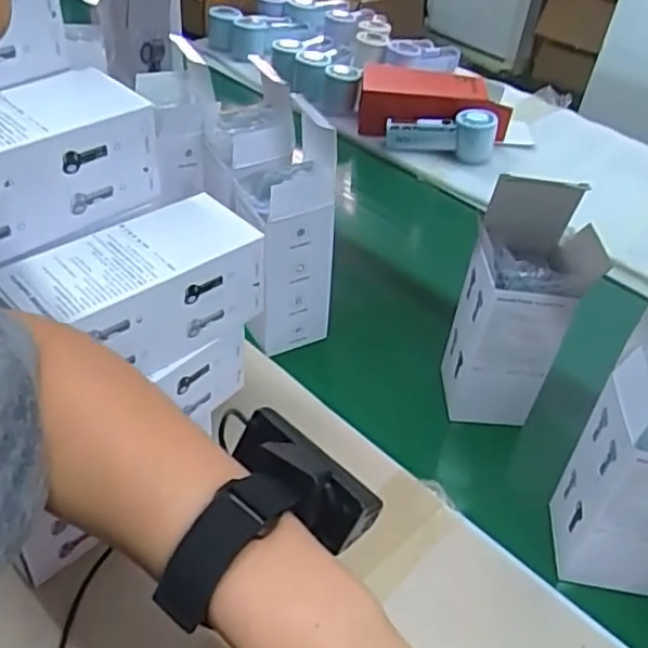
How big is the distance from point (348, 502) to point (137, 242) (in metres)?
0.242

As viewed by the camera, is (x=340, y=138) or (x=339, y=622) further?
(x=340, y=138)

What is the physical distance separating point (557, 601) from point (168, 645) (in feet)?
0.940

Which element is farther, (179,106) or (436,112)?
(436,112)

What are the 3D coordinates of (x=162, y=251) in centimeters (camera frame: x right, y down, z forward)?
(-10.6, -4.7, 44.6)

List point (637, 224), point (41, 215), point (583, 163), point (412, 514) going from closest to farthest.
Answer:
point (41, 215), point (412, 514), point (637, 224), point (583, 163)

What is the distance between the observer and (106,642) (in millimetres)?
460

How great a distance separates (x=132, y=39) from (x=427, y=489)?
2.378ft

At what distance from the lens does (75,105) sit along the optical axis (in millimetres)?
440

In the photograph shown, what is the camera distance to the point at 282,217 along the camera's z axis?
59.3 centimetres

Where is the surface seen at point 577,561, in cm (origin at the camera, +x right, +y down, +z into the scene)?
(19.3, 18.1, 52.1)

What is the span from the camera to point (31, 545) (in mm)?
465

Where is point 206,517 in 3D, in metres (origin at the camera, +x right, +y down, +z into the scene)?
(-0.045, 0.073, 0.259)

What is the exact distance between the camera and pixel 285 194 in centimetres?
59.0

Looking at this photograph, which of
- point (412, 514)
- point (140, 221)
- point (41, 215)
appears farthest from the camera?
point (412, 514)

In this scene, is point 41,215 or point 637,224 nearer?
point 41,215

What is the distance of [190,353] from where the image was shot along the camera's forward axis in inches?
18.73

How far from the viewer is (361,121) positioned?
1.052 m

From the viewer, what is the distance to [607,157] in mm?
1041

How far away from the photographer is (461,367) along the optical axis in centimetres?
62.2

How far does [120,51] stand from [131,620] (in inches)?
29.97

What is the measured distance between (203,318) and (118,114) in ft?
0.464

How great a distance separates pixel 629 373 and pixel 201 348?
0.298 meters
